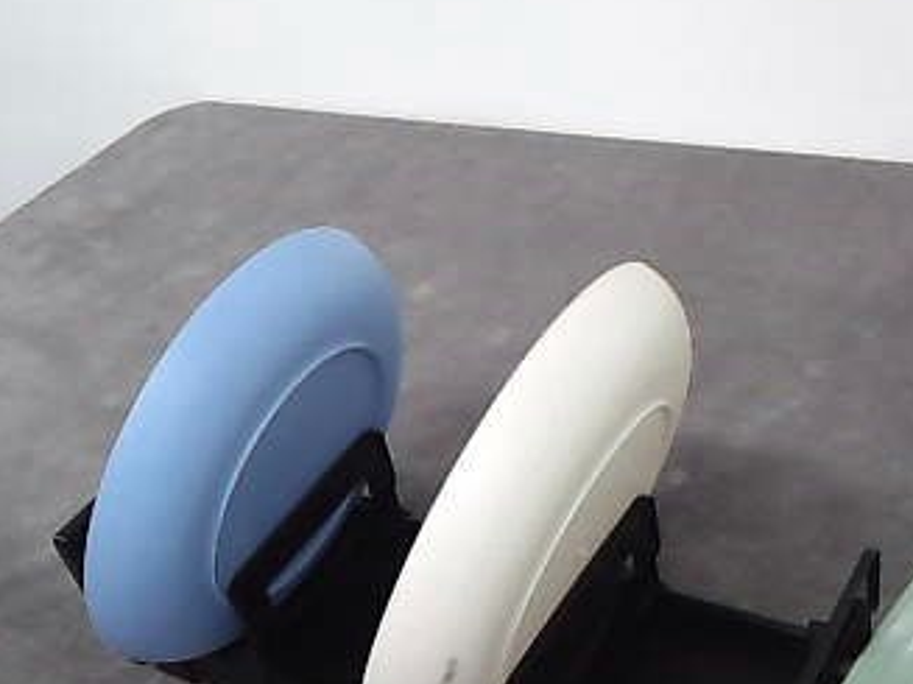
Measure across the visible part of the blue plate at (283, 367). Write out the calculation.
Real span ~ 18.5 cm
Edge pixels: (101, 636), (369, 255)
Span in pixels = sqrt((369 - 101)**2 + (636 - 255)**2) = 466 px
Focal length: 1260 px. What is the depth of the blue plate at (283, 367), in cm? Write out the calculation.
Distance from the camera = focal length * real span / span in pixels = 1260 * 18.5 / 466 = 50.0 cm
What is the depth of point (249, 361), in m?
0.46
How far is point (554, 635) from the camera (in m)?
0.45
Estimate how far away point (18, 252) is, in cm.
97.4
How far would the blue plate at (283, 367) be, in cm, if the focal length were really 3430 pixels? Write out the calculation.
Distance from the camera = focal length * real span / span in pixels = 3430 * 18.5 / 466 = 136.2 cm
